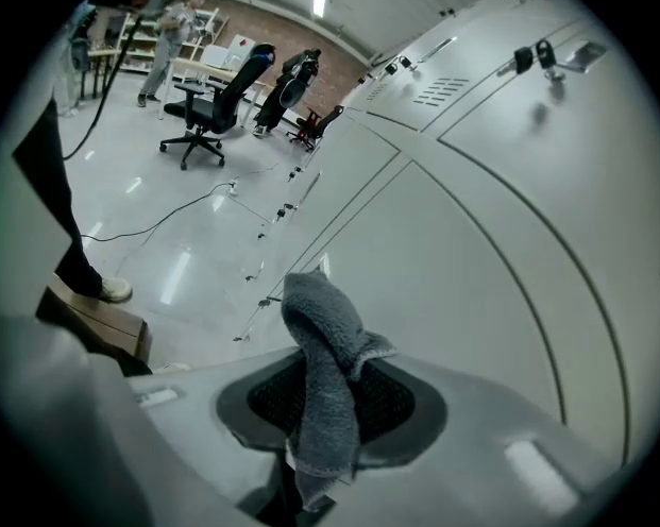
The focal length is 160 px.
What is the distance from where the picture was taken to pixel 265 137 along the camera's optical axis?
2122 millimetres

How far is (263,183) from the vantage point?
57.76 inches

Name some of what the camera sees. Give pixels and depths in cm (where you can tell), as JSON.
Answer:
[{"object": "office chair", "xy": [206, 112]}, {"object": "cloth", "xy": [321, 383], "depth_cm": 7.7}, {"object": "locker doors", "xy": [472, 282], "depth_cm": 6.0}]

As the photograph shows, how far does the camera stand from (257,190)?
135.9 cm

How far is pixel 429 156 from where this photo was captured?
0.104 meters

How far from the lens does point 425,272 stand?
0.273 ft

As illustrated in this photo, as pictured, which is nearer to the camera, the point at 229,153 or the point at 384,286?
the point at 384,286

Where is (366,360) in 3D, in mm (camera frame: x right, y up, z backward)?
(19, -52, -77)

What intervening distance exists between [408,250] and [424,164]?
0.252 feet

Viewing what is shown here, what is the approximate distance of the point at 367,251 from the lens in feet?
0.437

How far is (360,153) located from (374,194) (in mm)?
121

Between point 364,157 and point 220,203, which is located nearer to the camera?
point 364,157

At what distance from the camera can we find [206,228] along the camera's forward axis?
2.905 ft

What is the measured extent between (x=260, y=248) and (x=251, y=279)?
20.8 centimetres

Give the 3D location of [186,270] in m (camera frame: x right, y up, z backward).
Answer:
(-0.769, -0.033, -0.696)

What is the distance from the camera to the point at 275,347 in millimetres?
260

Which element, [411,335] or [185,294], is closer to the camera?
[411,335]

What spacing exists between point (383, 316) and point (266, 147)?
8.881 feet
